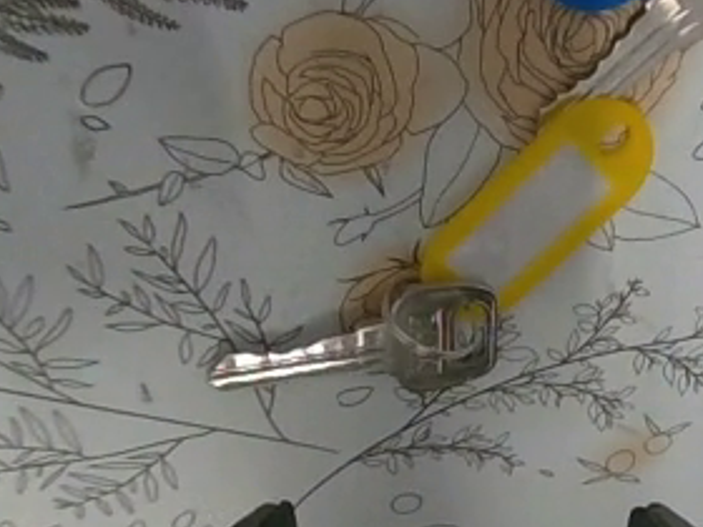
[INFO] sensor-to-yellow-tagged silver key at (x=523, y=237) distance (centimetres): 18
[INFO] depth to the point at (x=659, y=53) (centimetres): 16
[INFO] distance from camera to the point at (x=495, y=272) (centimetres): 18
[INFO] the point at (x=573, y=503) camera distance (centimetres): 21
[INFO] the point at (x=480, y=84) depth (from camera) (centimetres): 16
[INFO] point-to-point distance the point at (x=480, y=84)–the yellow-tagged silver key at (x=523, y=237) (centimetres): 3
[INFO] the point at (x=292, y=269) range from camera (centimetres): 17
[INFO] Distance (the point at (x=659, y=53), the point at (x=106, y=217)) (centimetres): 9
